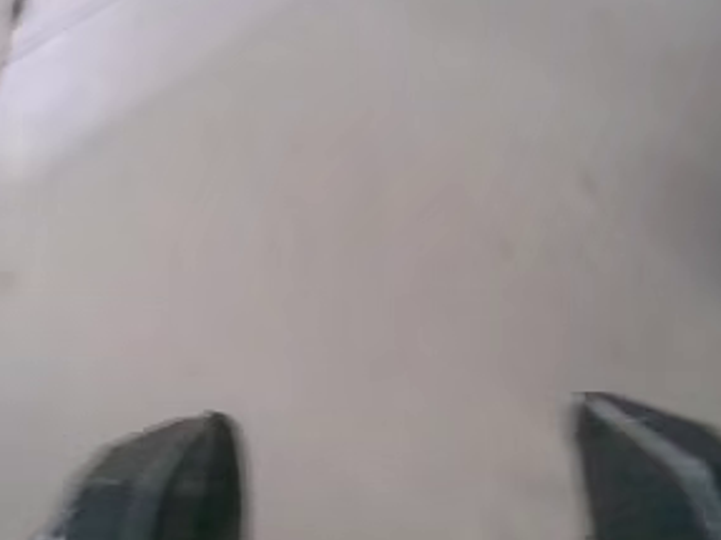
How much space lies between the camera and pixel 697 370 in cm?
16.7

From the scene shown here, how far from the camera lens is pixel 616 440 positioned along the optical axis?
88mm

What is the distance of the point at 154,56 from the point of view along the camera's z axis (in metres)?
0.229

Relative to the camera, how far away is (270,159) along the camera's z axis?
20.8cm

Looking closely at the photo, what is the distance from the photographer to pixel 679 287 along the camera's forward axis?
0.179 meters

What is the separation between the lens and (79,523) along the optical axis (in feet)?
0.221

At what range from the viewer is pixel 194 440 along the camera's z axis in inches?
3.27

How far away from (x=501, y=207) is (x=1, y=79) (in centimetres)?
11.8

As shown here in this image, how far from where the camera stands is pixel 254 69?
0.739 ft

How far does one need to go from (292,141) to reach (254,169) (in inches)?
0.41

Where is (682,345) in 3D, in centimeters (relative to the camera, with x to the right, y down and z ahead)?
(5.5, 1.3, 17.1)

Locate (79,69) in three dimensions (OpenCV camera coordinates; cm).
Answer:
(-6.4, -4.6, 22.8)

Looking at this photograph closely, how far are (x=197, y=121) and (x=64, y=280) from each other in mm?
48

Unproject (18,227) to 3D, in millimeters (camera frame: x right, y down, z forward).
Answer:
(-69, -9, 198)

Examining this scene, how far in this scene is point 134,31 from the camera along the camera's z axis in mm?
235
